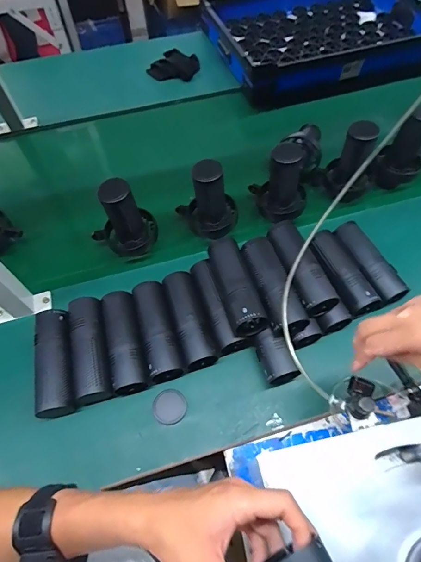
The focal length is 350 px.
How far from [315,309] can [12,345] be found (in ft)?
1.732

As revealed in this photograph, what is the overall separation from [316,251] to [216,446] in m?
0.358

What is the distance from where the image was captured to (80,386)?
20.34 inches

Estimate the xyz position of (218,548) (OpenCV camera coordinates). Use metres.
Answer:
(0.006, 0.200, 0.263)

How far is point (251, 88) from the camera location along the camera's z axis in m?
0.937

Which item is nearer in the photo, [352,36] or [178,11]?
[352,36]

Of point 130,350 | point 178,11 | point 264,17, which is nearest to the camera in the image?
point 130,350

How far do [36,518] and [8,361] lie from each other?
0.382 meters

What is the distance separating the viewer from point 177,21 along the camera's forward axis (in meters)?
2.053

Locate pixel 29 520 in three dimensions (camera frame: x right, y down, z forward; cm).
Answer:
(-15.9, 21.0, 30.8)

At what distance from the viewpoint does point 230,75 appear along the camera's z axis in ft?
3.314

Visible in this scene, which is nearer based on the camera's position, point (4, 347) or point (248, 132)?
point (4, 347)

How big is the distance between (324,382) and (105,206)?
46.2cm

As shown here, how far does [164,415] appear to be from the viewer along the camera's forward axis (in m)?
0.545

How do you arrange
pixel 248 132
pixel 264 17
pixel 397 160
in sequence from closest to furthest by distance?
1. pixel 397 160
2. pixel 248 132
3. pixel 264 17

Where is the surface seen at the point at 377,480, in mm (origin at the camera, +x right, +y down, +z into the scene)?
(180, 215, 378)

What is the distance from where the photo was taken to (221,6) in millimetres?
1154

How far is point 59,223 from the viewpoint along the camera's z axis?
794 mm

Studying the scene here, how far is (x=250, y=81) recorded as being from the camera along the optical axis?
3.046 feet

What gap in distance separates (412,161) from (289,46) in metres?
0.614

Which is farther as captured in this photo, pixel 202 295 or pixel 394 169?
pixel 394 169

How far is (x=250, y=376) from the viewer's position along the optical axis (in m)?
0.572

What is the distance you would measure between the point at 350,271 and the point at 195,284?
27.2cm
